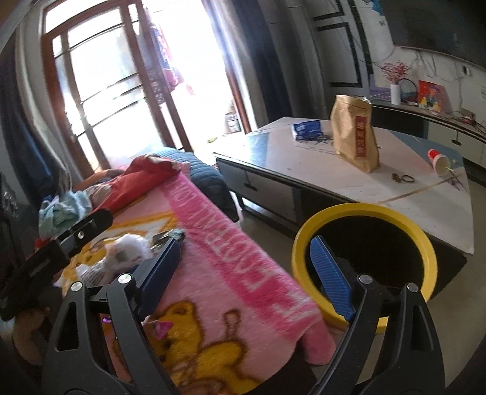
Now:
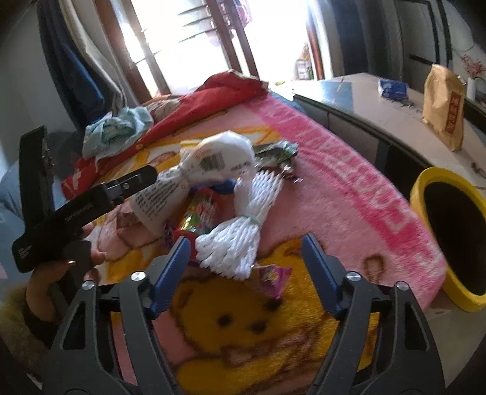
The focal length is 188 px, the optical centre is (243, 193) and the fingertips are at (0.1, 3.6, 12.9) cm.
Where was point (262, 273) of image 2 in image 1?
[154, 326]
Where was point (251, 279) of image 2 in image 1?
[149, 329]
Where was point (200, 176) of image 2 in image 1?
[116, 266]
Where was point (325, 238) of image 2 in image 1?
[196, 301]
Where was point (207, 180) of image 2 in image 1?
[121, 268]
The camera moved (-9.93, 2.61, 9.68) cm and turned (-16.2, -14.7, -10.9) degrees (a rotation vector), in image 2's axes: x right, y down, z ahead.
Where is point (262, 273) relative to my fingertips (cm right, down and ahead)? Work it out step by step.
In image 1: (154, 326)
Lens distortion: too large to triangulate
Depth by eye ≈ 13.7 cm
Right of the camera ≈ 1.5 cm
Down from the camera ≈ 6.3 cm
From the fingertips = (right, down, depth) - fingertips = (1.5, 6.3, 13.7) - (0.1, 3.6, 12.9) = (1.4, 2.7, 0.8) cm
Is that point where the fingertips would close? no
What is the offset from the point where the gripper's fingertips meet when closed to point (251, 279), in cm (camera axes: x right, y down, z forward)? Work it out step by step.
In image 1: (149, 329)
Lens distortion: too large to triangulate
Depth by eye ≈ 13.9 cm
Right of the camera ≈ 0.7 cm
Down from the camera ≈ 6.9 cm
From the fingertips = (right, down, depth) - fingertips = (0.7, 6.9, 13.9) - (0.1, 3.6, 12.9) = (0.6, 3.3, 1.0) cm
Is that point where the fingertips would close? no
